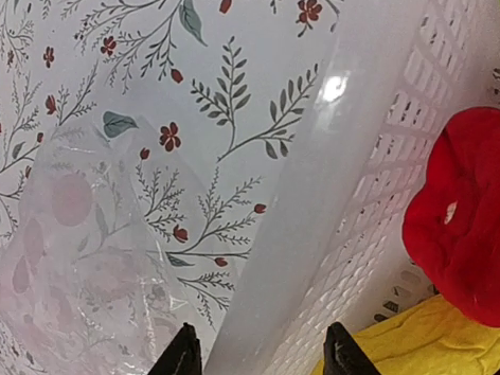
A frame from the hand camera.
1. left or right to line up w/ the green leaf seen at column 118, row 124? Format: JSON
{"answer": "left"}
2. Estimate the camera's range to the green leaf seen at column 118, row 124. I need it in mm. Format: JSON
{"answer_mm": 228}
